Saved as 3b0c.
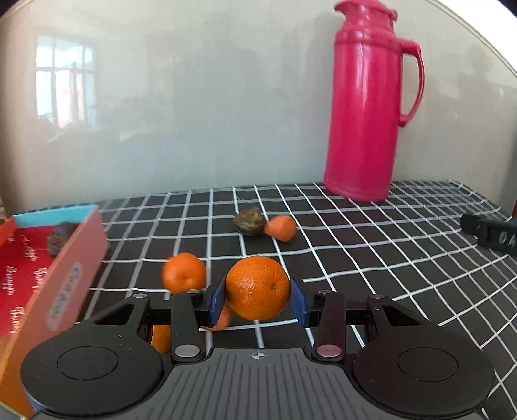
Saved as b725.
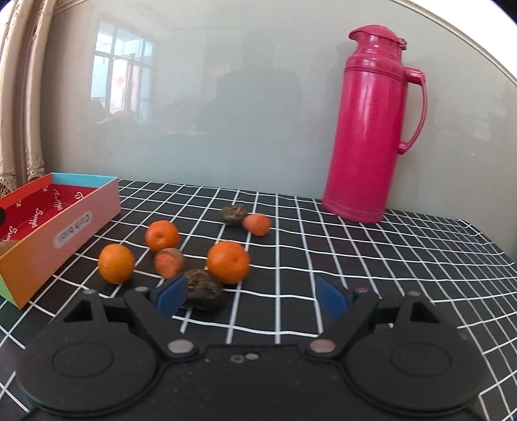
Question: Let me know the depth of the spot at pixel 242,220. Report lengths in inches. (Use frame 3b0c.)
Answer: 11.7 inches

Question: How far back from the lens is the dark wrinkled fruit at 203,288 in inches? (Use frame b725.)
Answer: 7.6 inches

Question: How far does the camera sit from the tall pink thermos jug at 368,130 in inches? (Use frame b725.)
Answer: 14.5 inches

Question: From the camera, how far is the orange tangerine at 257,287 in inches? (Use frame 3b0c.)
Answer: 4.8 inches

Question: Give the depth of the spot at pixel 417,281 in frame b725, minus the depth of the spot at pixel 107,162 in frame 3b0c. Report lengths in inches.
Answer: -5.5 inches

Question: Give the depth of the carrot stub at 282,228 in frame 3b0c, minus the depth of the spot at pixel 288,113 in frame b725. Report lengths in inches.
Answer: -7.4 inches

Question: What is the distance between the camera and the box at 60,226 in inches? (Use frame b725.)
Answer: 8.1 inches

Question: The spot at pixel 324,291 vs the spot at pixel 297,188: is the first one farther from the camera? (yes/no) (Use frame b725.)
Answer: No

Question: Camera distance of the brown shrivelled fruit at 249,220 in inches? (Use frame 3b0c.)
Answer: 11.5 inches

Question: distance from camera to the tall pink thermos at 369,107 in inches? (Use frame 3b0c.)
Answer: 13.2 inches

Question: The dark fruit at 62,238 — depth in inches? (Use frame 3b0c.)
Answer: 8.6 inches

